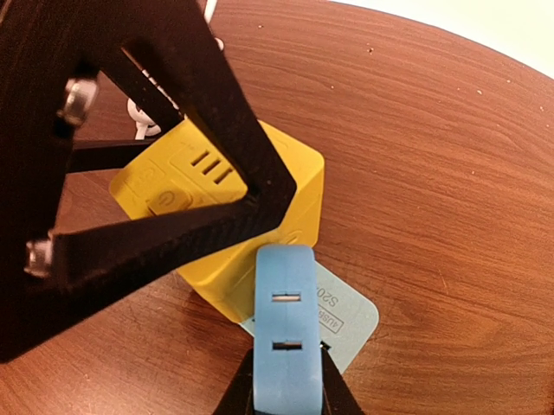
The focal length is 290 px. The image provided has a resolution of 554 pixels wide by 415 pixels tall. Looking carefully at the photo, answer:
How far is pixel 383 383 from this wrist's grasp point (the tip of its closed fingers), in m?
0.086

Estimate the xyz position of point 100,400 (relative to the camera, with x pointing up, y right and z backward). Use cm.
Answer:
(-12.0, -11.1, -12.9)

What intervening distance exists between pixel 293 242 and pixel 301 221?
10mm

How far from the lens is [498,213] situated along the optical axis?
0.190 metres

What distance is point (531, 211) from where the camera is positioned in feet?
0.625

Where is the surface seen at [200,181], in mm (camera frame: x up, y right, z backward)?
(8, -26, -93)

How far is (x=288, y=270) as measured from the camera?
0.250ft

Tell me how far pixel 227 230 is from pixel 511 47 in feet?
1.805

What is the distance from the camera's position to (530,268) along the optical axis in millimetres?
166

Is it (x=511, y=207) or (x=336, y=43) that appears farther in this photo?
(x=336, y=43)

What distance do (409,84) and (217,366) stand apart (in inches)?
11.76

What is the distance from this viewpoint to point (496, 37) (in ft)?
1.104

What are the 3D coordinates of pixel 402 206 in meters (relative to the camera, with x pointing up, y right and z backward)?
(0.000, 0.086, -0.195)

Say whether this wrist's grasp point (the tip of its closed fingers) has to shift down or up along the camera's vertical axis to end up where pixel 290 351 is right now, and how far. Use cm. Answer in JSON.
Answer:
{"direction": "up", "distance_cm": 2.0}

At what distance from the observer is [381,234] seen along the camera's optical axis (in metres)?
0.184

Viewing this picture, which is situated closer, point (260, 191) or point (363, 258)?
point (260, 191)

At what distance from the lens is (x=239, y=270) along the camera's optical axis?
8.7 centimetres

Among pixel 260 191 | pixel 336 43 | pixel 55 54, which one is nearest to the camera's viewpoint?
pixel 55 54

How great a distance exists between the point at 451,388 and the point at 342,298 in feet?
0.321

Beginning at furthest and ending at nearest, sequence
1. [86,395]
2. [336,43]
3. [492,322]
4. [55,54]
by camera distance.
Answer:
1. [336,43]
2. [492,322]
3. [86,395]
4. [55,54]

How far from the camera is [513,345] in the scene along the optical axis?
0.140 metres

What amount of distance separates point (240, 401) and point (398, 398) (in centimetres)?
12.2

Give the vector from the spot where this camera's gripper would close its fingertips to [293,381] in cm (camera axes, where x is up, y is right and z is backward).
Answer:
(1.4, 0.1, 3.2)

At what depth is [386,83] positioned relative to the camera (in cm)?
26.5

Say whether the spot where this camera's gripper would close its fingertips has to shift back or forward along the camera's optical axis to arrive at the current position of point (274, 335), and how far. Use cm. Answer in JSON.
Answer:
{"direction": "back", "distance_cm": 2.6}

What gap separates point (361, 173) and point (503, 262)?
0.129 metres

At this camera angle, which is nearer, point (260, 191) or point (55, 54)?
point (55, 54)
